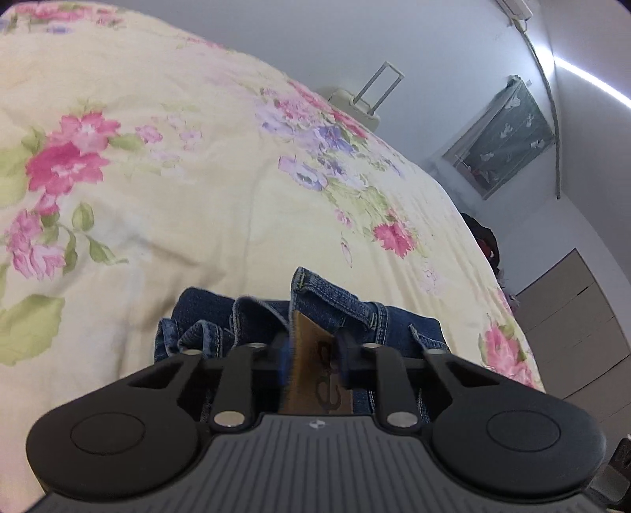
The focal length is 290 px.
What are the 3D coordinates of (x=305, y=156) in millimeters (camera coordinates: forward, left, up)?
(431, 18, 166)

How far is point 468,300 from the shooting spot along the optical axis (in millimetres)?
482

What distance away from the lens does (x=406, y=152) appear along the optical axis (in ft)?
6.883

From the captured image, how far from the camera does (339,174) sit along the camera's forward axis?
18.30 inches

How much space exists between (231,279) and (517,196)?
329.6 cm

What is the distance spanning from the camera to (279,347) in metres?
0.106

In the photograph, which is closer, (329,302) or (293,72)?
(329,302)

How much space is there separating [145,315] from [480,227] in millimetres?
2808

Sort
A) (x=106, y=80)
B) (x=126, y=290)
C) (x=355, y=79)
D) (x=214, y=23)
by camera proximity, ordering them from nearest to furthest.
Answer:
(x=126, y=290) < (x=106, y=80) < (x=214, y=23) < (x=355, y=79)

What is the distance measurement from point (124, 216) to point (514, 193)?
330.1cm

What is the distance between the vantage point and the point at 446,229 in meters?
0.656

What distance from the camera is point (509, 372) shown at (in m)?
0.462

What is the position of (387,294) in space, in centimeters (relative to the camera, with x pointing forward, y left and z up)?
(33.5, -8.2, -3.5)

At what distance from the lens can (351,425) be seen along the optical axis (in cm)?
5.9

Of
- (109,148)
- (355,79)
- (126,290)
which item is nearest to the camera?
(126,290)

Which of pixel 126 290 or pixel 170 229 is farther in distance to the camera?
pixel 170 229

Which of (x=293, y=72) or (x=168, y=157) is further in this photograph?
(x=293, y=72)

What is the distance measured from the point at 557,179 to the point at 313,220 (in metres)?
3.511

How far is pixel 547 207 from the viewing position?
264.5cm

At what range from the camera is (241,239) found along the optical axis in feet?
0.815

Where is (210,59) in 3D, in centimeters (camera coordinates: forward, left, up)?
(47.9, 22.2, 43.0)

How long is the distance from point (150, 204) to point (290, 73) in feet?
5.788

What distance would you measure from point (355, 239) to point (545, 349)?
2.945 metres
